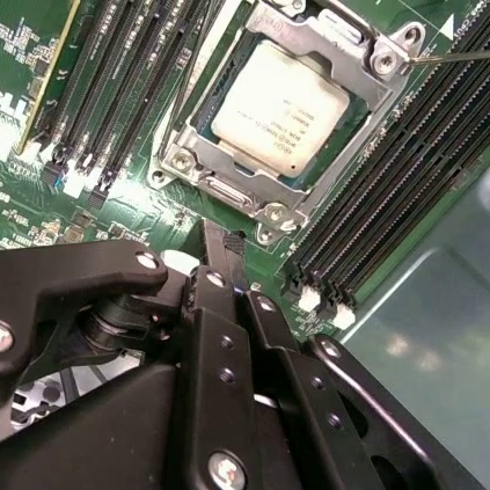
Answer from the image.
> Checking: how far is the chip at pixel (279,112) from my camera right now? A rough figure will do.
0.17 metres
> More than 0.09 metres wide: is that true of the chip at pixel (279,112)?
No
